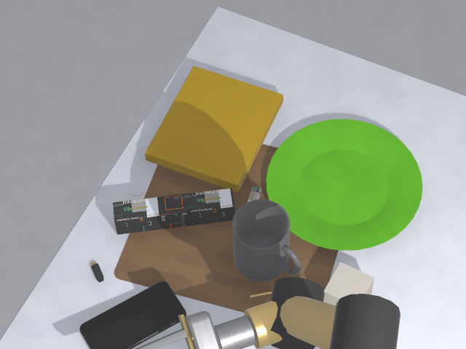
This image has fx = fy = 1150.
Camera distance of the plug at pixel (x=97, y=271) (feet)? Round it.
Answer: 6
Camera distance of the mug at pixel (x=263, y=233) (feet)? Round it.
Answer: 6
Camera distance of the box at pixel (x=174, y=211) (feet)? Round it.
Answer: 6
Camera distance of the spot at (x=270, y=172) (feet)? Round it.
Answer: 6
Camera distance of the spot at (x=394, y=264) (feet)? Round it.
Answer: 6
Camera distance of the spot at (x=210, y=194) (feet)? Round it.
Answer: 6
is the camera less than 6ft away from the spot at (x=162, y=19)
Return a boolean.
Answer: false
